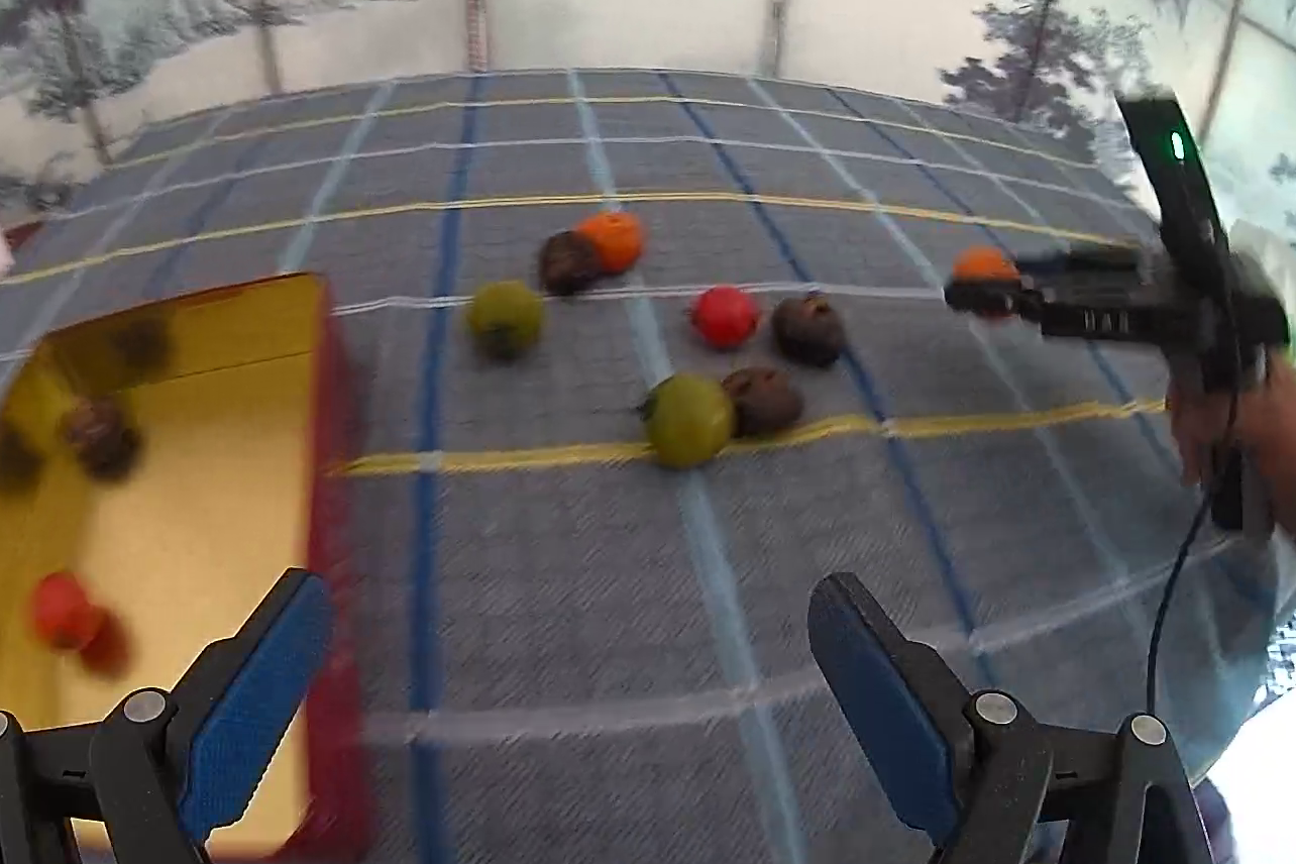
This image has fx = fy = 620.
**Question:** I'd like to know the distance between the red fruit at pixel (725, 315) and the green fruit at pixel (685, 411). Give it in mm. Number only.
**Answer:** 74

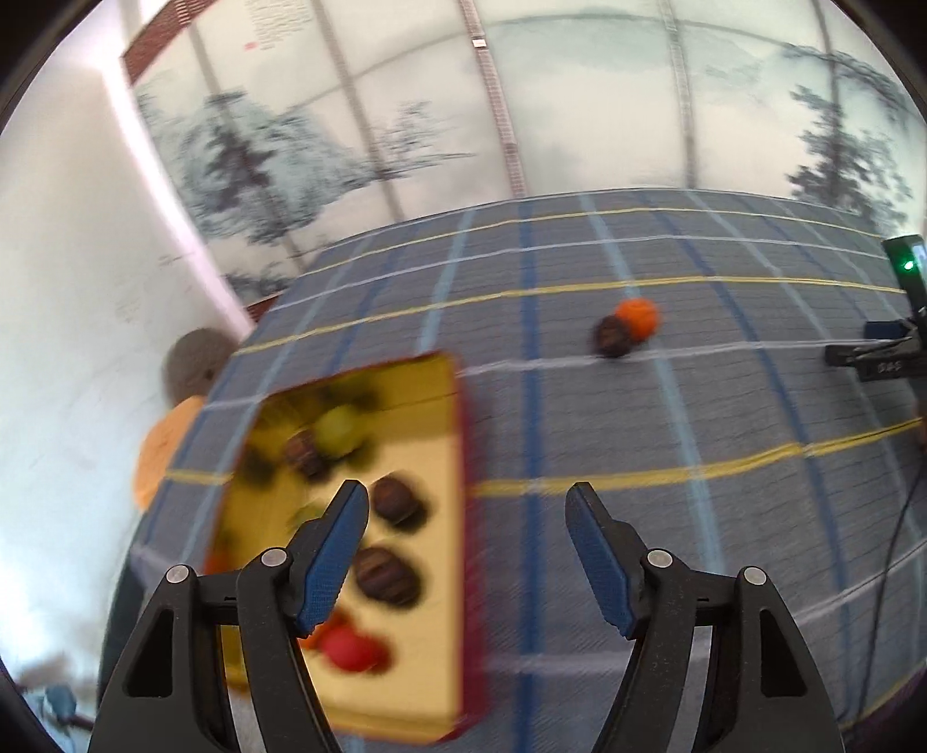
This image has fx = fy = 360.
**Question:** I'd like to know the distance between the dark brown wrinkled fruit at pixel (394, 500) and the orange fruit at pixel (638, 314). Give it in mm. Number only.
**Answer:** 227

